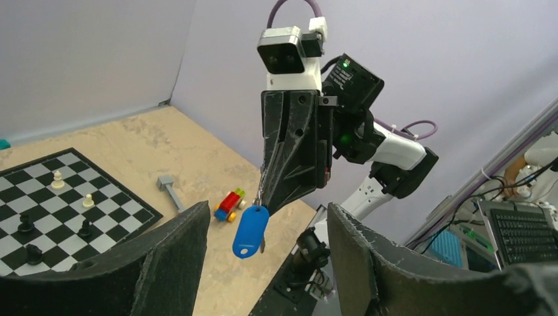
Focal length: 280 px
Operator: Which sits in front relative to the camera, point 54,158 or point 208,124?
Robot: point 54,158
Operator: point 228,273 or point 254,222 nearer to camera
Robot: point 254,222
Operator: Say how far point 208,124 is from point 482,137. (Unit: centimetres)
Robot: 90.4
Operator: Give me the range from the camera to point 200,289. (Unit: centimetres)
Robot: 62.2
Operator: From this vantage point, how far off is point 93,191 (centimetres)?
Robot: 66.9
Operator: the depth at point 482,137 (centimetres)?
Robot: 73.1
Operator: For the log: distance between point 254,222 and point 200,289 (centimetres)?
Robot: 48.6
